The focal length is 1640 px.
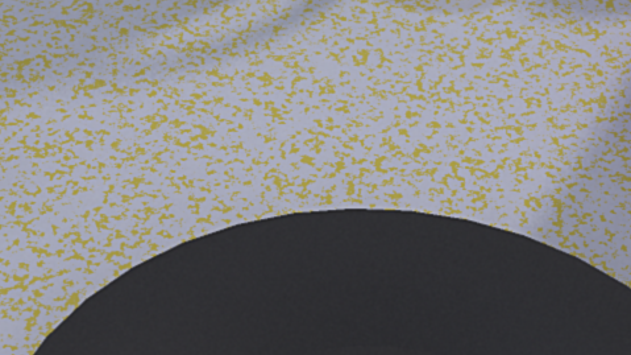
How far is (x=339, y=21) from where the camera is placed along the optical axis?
594mm

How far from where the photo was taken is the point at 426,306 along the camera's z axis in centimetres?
47.1

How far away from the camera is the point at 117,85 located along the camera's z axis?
562mm

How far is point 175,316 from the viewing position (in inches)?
18.14

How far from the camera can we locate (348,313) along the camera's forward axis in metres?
0.470
